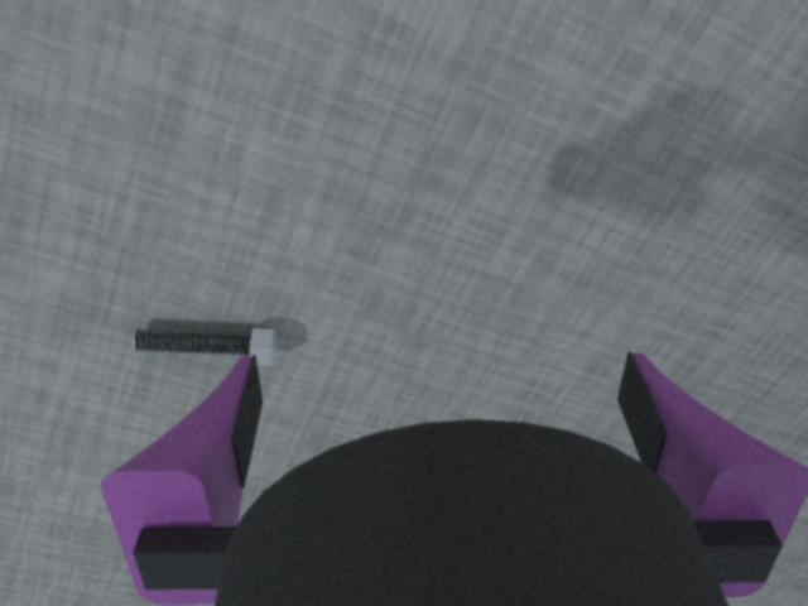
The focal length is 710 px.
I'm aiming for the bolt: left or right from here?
left
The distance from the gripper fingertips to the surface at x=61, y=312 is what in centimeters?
Estimated at 15cm.
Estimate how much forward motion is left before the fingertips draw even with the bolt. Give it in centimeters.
Roughly 7cm ahead of the tips.
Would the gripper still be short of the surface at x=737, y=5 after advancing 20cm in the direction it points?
No.
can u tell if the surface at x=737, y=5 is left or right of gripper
It's right for the surface at x=737, y=5.
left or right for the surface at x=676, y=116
Right, judging by the image.
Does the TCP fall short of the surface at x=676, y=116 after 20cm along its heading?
No.
